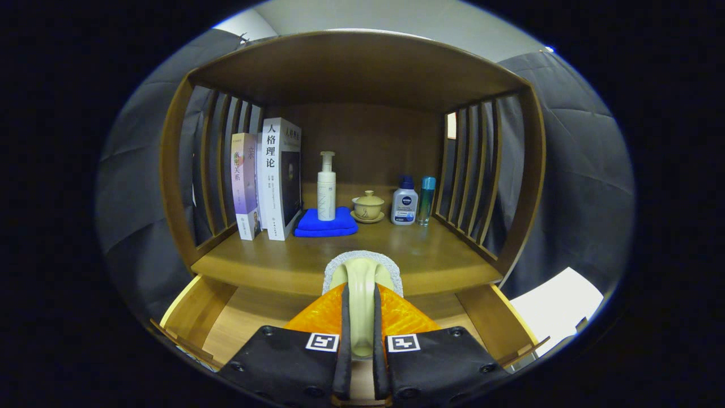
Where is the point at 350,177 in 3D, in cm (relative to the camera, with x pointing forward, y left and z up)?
(50.3, 4.3, 10.7)

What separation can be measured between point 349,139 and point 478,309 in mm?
545

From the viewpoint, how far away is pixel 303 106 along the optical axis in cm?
42.3

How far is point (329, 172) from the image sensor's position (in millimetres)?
405

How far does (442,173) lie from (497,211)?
57.6 cm

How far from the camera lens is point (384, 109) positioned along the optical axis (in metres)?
0.448

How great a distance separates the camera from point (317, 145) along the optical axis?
46.6 centimetres

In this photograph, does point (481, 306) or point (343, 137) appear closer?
point (481, 306)

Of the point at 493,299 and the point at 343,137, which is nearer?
the point at 493,299

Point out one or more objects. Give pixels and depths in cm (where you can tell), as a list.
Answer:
- pale brush handle (360, 306): 10.6 cm
- drawer (195, 309)
- counter (272, 267): 25.2 cm

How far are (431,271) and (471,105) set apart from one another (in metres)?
0.416

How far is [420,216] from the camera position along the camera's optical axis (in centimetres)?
47.1

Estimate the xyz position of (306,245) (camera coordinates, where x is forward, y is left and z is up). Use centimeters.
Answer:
(33.3, 11.3, -7.2)

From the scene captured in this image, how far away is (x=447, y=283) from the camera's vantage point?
0.234 m

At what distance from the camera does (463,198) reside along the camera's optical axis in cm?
38.9

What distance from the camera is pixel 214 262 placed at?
227 mm

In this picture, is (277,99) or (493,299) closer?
(493,299)

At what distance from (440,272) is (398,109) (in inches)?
19.05
